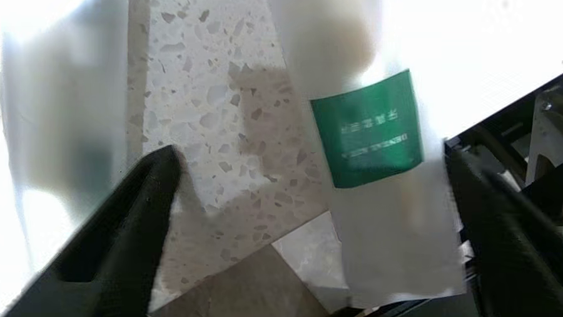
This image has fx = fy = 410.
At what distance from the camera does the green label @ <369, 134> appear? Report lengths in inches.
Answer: 4.4 inches from the camera.
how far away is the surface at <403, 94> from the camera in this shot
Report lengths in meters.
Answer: Estimated at 0.111 meters.
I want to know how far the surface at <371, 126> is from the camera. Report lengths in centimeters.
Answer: Maybe 11.1 centimeters.
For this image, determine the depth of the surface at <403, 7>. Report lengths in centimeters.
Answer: Its depth is about 11.2 centimeters.
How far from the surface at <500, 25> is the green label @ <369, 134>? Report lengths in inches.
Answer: My estimate is 1.9 inches.
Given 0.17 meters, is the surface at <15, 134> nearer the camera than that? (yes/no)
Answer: Yes.
